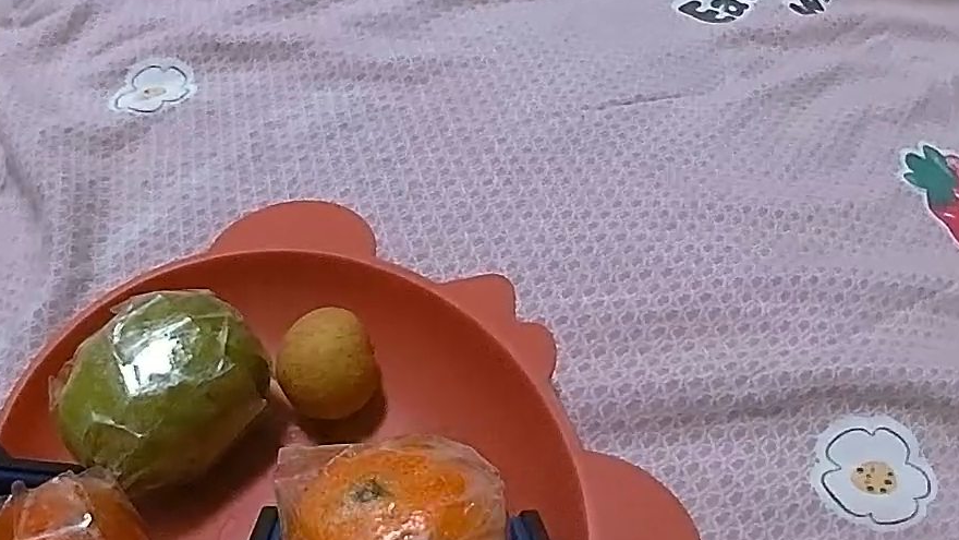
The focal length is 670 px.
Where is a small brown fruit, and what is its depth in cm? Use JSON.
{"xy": [324, 367], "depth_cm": 15.7}
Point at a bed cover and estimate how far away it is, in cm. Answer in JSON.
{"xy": [832, 218], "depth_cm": 17.7}
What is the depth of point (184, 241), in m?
0.20
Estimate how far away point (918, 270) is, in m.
0.16
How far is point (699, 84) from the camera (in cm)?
21.6
